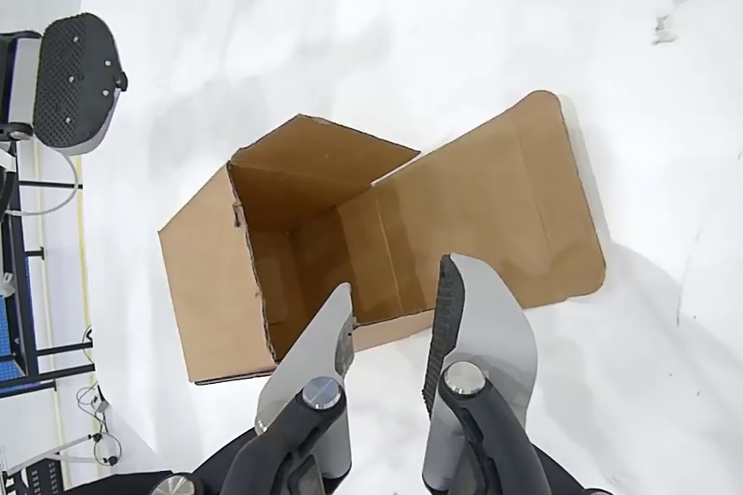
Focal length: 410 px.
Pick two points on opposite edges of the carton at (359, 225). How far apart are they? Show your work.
True size ≈ 19.1 cm
Edges: (166, 273), (577, 172)
Size in pixels = √((577 - 166)² + (273 - 172)²) = 423 px
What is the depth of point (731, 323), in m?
0.122
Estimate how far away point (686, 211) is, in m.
0.128
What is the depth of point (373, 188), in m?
0.213
